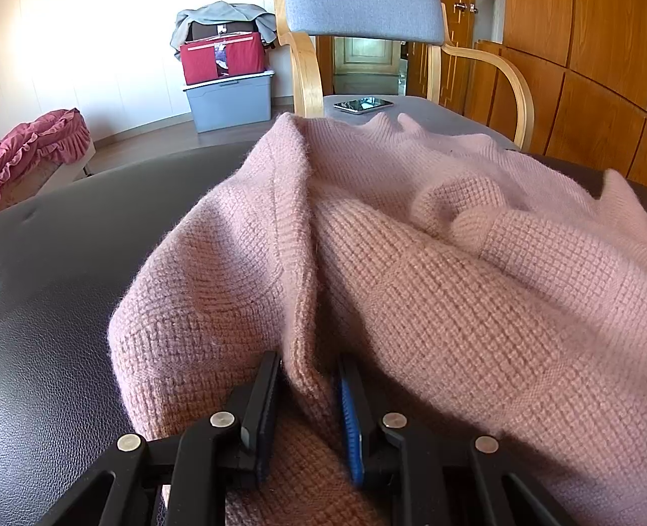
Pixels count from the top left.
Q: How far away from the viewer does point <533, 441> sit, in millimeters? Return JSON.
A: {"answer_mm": 62}
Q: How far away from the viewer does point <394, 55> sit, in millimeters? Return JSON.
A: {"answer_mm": 2995}
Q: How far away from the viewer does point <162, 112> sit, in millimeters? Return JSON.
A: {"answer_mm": 1904}
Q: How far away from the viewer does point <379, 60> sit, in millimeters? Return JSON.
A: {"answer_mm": 3006}
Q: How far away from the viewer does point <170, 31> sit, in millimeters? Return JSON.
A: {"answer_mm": 1502}
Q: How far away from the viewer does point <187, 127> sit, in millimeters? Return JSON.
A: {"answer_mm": 1921}
